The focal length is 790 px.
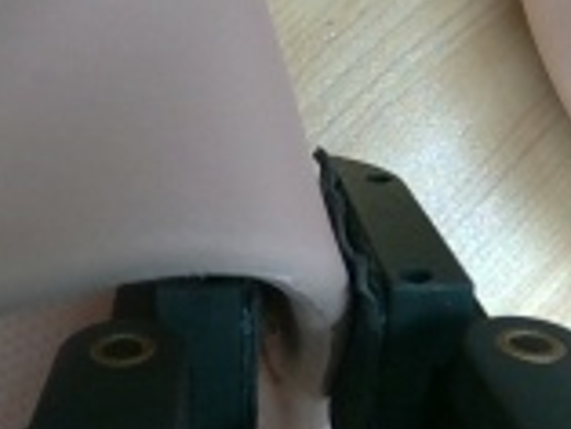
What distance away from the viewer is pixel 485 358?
0.077 m

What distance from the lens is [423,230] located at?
0.317 ft

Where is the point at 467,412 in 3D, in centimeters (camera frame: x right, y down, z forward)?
(1.7, 1.9, 7.7)

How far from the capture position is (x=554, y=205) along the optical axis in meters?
0.156

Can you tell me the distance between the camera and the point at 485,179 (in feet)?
0.503

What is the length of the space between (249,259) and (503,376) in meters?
0.030

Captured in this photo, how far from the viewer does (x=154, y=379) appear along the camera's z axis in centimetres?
7.4

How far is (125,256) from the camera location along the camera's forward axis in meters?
0.086

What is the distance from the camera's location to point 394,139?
150 mm

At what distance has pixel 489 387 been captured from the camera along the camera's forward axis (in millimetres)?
73

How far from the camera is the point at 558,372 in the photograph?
75 millimetres

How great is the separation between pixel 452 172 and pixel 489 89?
0.018 m

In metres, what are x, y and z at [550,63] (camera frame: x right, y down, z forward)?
(0.046, -0.026, 0.144)

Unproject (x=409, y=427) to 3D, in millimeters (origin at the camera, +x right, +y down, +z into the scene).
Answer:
(14, 24, 88)
